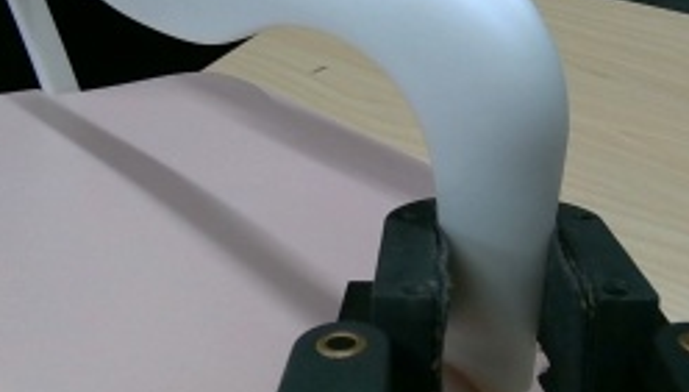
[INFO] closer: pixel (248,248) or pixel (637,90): Pixel (248,248).
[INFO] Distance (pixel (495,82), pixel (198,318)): 10 cm.
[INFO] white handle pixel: (459,87)
